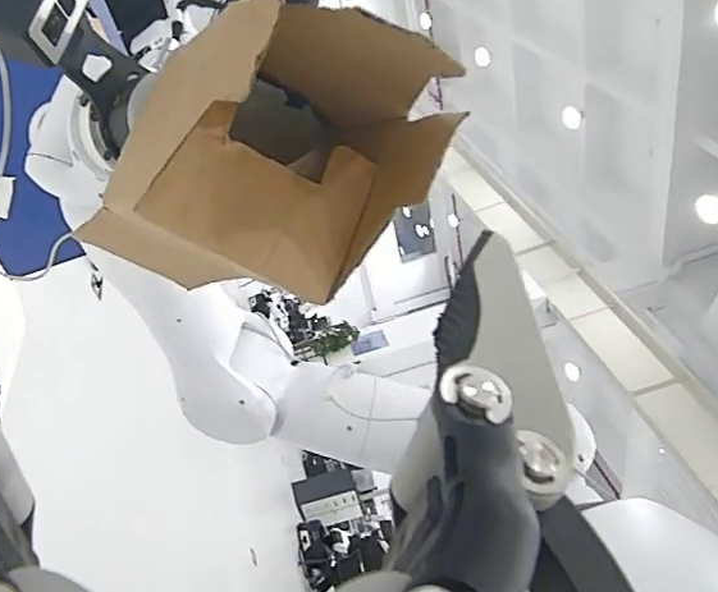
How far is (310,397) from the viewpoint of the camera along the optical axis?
574 millimetres

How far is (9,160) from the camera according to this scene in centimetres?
107.8

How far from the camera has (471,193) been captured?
7762 millimetres

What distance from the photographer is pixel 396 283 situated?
23.777 ft

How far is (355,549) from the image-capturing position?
671.8 cm

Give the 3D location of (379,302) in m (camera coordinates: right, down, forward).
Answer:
(0.216, 0.066, 7.215)

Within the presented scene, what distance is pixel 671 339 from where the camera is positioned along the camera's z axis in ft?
21.080

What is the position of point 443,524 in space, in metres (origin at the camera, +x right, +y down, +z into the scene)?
(0.010, 0.028, 0.082)

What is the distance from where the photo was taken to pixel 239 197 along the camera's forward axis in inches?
7.45

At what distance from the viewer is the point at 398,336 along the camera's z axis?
7183 millimetres

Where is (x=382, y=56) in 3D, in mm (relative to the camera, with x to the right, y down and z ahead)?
(8, -71, 183)

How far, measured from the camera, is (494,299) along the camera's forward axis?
0.380ft
